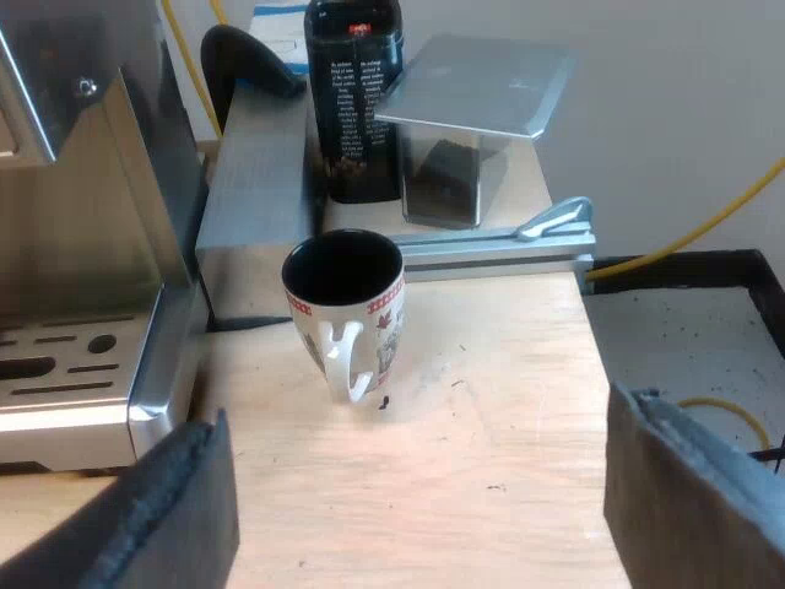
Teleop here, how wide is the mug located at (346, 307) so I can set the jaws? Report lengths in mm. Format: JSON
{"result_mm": 75}
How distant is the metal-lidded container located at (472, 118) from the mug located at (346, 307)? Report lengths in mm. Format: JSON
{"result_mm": 218}
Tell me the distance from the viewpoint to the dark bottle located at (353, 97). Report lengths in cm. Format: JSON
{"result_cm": 64.1}
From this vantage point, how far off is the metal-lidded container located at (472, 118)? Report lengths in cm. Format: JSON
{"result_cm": 59.9}
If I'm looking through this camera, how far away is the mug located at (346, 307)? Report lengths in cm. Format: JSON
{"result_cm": 47.1}
